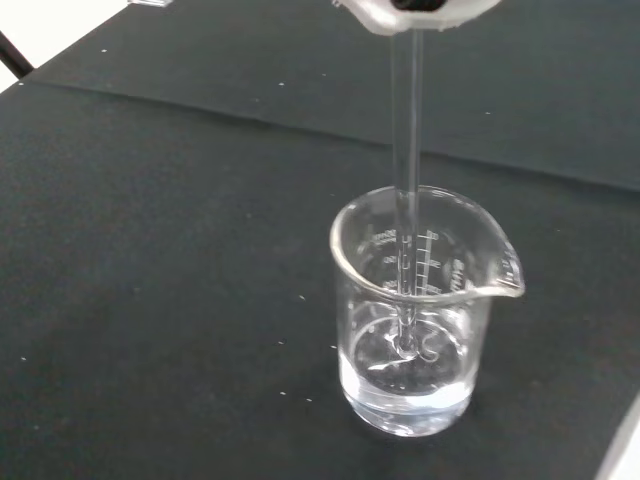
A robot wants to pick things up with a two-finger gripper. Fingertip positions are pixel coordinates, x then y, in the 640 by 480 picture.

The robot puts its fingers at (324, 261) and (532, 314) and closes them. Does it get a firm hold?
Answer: Yes

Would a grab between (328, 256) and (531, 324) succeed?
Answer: Yes

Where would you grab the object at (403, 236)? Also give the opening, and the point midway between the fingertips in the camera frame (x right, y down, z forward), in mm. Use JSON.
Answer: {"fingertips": [[315, 277], [531, 299]], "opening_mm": 90, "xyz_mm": [41, 20, 258]}

